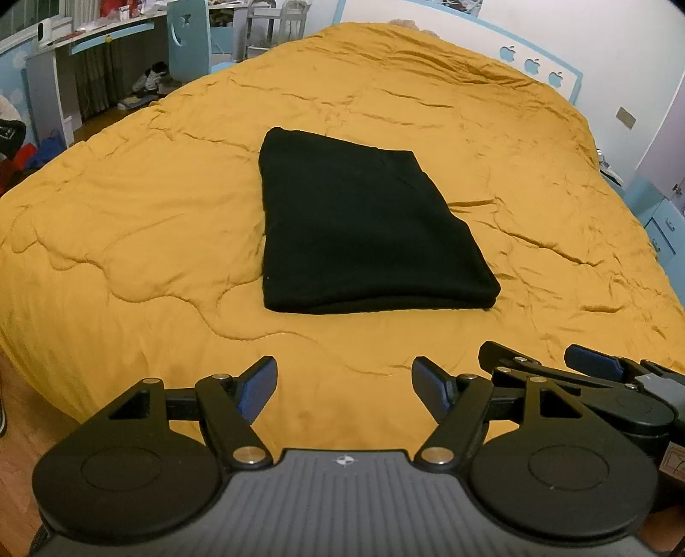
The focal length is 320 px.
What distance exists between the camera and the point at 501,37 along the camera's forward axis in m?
1.303

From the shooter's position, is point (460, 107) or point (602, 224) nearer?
point (602, 224)

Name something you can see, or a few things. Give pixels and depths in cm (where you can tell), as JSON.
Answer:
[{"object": "black garment", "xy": [364, 227], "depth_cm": 39.8}, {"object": "blue cabinet", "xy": [659, 223]}]

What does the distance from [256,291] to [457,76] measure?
1.588 metres

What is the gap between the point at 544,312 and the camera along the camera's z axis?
385 millimetres

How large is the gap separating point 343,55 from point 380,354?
1.389 metres

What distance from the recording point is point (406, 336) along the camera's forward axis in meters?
0.325

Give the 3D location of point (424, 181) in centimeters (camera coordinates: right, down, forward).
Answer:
(14.6, -18.1, 51.8)

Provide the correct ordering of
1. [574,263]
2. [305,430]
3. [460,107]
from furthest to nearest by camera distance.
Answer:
[460,107]
[574,263]
[305,430]

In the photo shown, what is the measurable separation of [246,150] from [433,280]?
0.359 meters

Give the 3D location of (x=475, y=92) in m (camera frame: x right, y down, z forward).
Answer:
(0.662, -0.943, 1.263)

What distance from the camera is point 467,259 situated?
398 mm

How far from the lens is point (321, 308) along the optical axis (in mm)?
324

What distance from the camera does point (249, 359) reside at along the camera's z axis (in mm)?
269

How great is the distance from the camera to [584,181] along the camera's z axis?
0.844m

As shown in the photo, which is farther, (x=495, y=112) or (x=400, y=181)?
(x=495, y=112)

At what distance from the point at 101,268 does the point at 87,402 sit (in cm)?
13.3

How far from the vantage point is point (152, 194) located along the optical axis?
35.6cm
